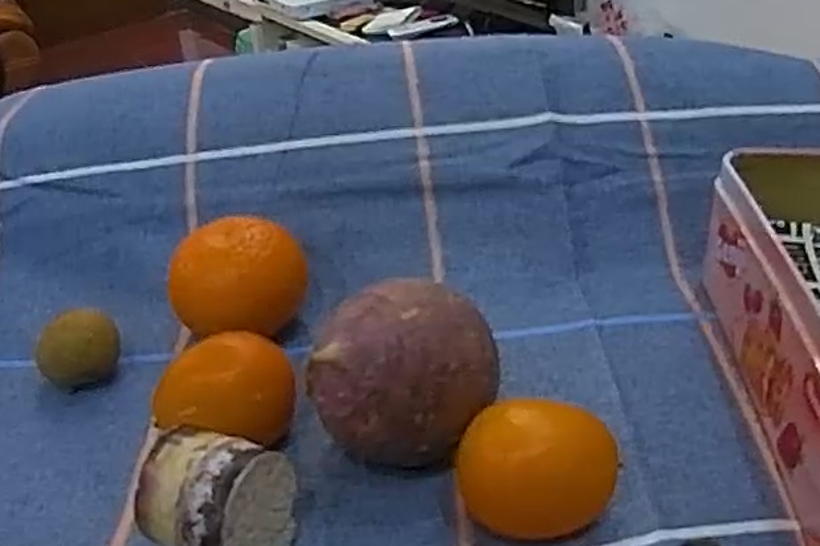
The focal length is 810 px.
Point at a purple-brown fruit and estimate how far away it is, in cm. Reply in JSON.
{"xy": [402, 365], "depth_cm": 19.3}
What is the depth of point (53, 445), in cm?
24.0
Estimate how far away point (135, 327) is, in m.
0.288
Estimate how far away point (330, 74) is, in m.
0.321
